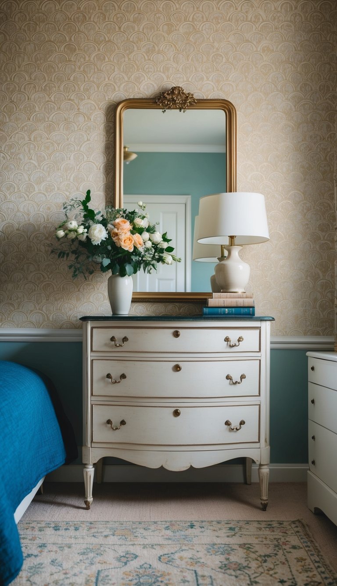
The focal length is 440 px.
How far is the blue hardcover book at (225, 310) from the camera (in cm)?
215.6
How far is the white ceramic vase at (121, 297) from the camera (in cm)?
230.9
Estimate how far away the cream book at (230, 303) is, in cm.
217.2
